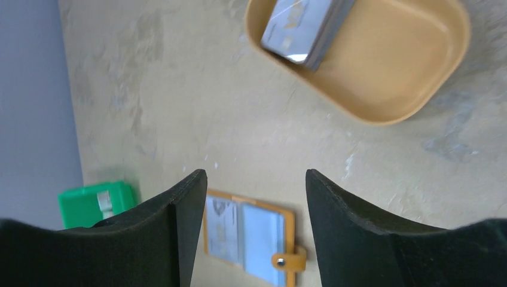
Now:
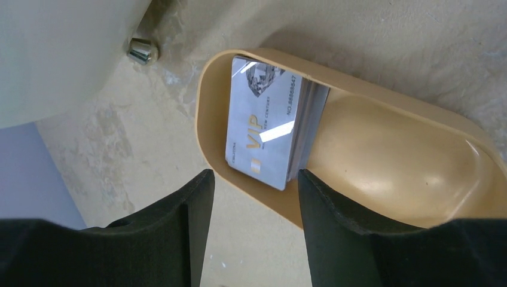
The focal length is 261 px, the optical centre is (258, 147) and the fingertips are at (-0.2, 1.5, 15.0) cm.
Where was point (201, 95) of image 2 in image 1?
out of view
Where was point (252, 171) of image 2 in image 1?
[281, 49]
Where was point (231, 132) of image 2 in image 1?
[275, 15]
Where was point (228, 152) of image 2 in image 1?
[266, 33]
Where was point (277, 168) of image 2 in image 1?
[304, 43]
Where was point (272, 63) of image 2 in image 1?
out of view
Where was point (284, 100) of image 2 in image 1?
out of view
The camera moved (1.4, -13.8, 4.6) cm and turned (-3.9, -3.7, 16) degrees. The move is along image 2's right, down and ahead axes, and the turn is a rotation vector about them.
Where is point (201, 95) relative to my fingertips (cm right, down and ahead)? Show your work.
Match in image 1: out of view, so can't triangulate
Depth by eye ≈ 19.1 cm
Right of the camera = (x - centre x) · depth / focal length = (201 - 258) · 19.1 / 261 = -4.2 cm
Down from the camera = (y - centre y) · depth / focal length = (95 - 147) · 19.1 / 261 = -3.8 cm
From the fingertips = (right, down, depth) - fingertips = (-4.2, -3.8, 19.1) - (-0.2, 1.5, 15.0) = (-4.0, -5.3, 4.1) cm
Between the fingers? no
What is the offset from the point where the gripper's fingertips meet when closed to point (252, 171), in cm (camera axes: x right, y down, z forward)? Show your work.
Match in image 1: (281, 49)
Lens distortion: small
Without the rotation = (281, 49) rotated by (3.9, 3.7, -16) degrees = (267, 23)
Parallax in y = 23 - 171 = -148 px
Pixels from centre = 23 - 147 = -124 px
Depth = (focal length · move down - pixels from centre · move ahead) / parallax = (261 · (-13.8) - (-124) · 4.6) / (-148) = (-3601.8 - (-570.4)) / (-148) = -3031.4 / (-148) = 20.5 cm
Right of the camera = (x - centre x) · depth / focal length = (252 - 258) · 20.5 / 261 = -0.5 cm
Down from the camera = (y - centre y) · depth / focal length = (171 - 147) · 20.5 / 261 = 1.9 cm
From the fingertips = (right, down, depth) - fingertips = (-0.5, 1.9, 20.5) - (-0.2, 1.5, 15.0) = (-0.3, 0.4, 5.5) cm
Between the fingers? no
